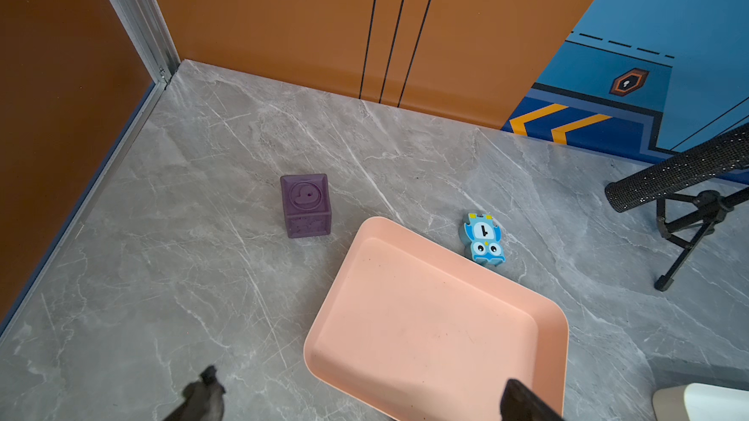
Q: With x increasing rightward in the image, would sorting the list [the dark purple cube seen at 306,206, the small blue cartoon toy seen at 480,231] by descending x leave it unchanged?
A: No
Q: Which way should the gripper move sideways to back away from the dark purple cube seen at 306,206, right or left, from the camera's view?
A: Right
